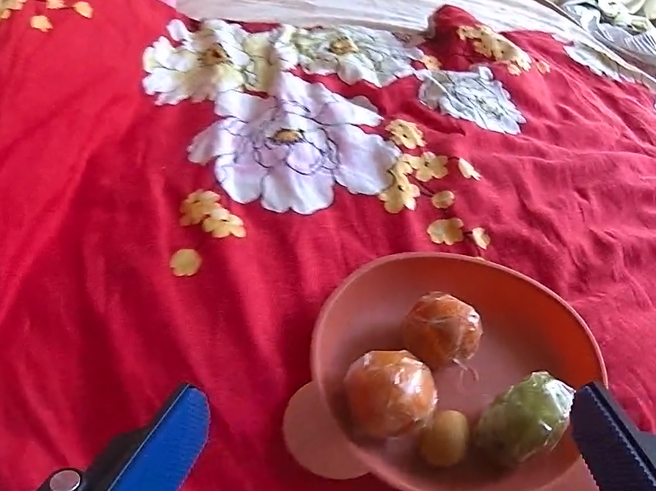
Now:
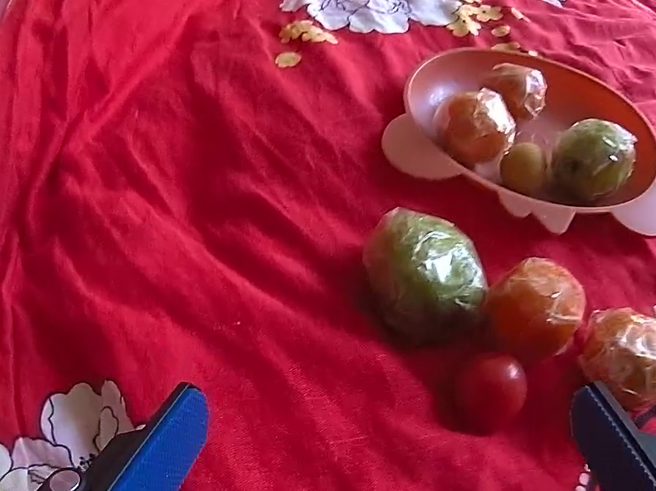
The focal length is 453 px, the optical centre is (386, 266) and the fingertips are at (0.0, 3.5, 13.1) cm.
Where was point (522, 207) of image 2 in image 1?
out of view
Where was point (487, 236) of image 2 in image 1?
out of view
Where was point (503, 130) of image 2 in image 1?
[421, 413]
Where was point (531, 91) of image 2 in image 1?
[463, 341]
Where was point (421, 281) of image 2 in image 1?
out of view
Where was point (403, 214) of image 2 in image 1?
out of view
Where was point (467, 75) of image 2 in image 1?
[392, 296]
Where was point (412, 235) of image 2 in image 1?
out of view
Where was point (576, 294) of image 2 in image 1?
out of view
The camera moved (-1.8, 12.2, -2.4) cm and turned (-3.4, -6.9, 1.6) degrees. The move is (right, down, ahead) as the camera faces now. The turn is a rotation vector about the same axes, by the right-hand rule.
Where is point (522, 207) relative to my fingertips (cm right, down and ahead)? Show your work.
Same point in image 1: out of view, so can't triangulate
Depth by eye ≈ 20.1 cm
Right of the camera ≈ 6.2 cm
Down from the camera ≈ -2.7 cm
From the fingertips = (right, down, depth) - fingertips = (6.2, -2.7, 20.1) - (0.0, 3.5, 13.1) = (6.2, -6.2, 7.0) cm
Between the fingers? no
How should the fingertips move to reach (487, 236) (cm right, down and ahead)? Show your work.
Same point in image 1: out of view, so can't triangulate
Depth by eye ≈ 20.7 cm
Right of the camera = (x - centre x) × depth / focal length = (487 - 386) × 20.7 / 453 = 4.6 cm
Down from the camera = (y - centre y) × depth / focal length = (236 - 266) × 20.7 / 453 = -1.4 cm
From the fingertips = (right, down, depth) - fingertips = (4.6, -1.4, 20.7) - (0.0, 3.5, 13.1) = (4.6, -4.9, 7.6) cm
Between the fingers? no
